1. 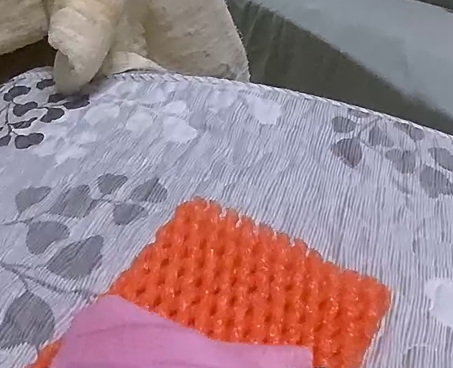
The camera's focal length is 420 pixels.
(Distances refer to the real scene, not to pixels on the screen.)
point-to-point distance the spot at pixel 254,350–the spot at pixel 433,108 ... 45.5 cm.
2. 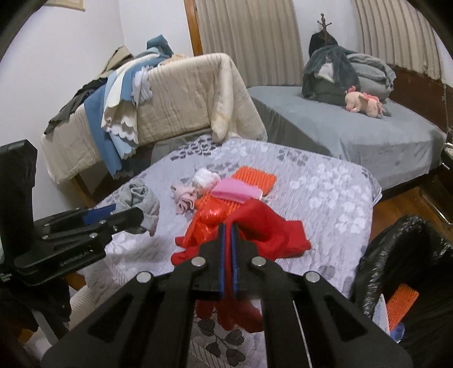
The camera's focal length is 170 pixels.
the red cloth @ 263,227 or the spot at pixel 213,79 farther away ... The spot at pixel 213,79.
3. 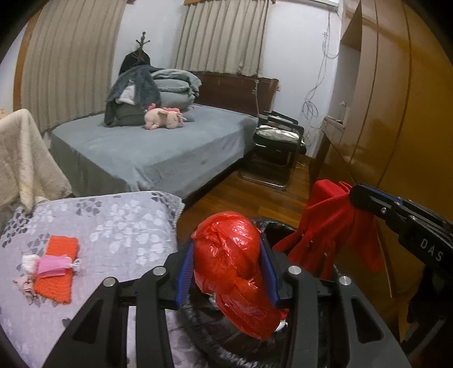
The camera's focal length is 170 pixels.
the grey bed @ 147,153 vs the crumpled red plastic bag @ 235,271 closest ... The crumpled red plastic bag.
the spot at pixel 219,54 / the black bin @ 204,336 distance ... 276.3 cm.
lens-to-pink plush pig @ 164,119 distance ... 110.0 cm.
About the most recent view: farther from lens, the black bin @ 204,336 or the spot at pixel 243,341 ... The spot at pixel 243,341.
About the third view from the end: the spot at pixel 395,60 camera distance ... 55.3 cm.
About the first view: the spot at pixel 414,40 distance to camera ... 58.1 cm.
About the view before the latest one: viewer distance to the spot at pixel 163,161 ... 51.1 cm.
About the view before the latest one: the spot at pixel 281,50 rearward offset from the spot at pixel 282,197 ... 154.7 cm.
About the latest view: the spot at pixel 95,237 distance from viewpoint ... 28.7 cm.
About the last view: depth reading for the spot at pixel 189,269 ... 9.2 cm.
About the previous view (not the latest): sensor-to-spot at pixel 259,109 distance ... 137.0 cm.
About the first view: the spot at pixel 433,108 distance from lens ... 46.4 cm.
